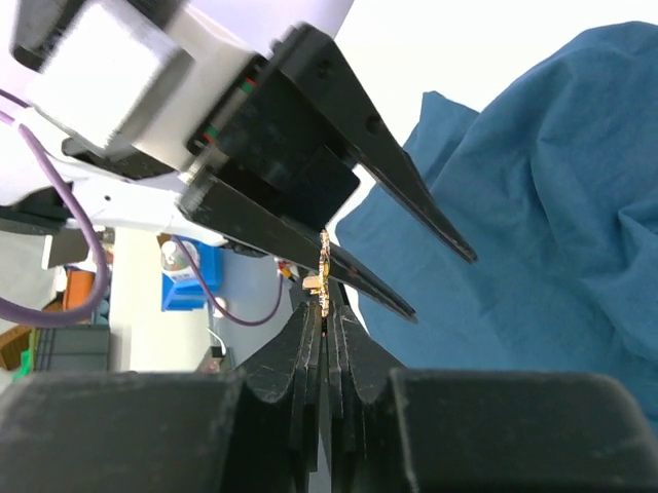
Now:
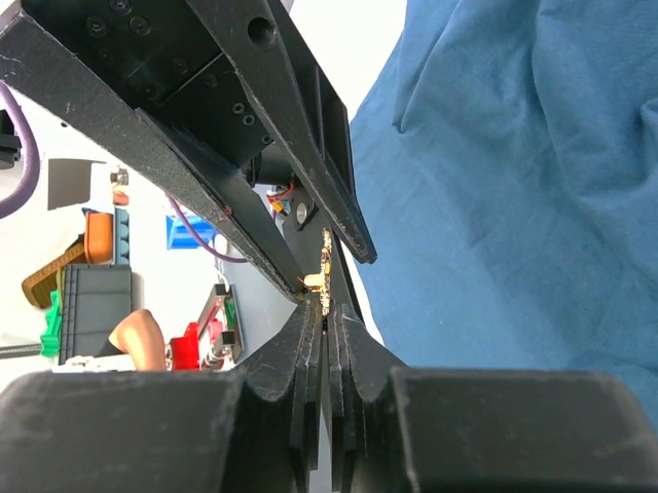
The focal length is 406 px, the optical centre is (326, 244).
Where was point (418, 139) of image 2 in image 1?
hidden
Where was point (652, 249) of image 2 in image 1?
[639, 320]
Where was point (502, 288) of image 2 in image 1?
[510, 351]
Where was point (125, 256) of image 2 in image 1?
[105, 316]
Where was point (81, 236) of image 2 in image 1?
[60, 294]
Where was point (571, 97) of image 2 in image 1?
[567, 202]
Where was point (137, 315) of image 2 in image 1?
hidden
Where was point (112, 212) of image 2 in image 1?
[94, 270]
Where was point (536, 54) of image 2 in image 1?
[537, 168]
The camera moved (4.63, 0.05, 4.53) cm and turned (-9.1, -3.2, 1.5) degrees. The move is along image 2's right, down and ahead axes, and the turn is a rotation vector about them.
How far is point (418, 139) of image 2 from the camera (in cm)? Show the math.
Match in image 1: hidden, so can't triangulate
Depth by eye ≈ 31.3 cm
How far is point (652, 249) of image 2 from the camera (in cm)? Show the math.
Match in image 1: (639, 320)
Lens distortion: small
Corrected for the turn = (639, 320) rotated by (9.1, 3.2, -1.5) degrees = (673, 248)
Disparity in x = 673 - 652 = 21 px
Pixels from centre = 673 - 326 = 347 px
Depth = (focal length × move right - pixels from centre × move ahead) / disparity = (406 × 4.63 - 347 × 4.53) / 21 = (1879.78 - 1571.91) / 21 = 307.87 / 21 = 14.7 cm
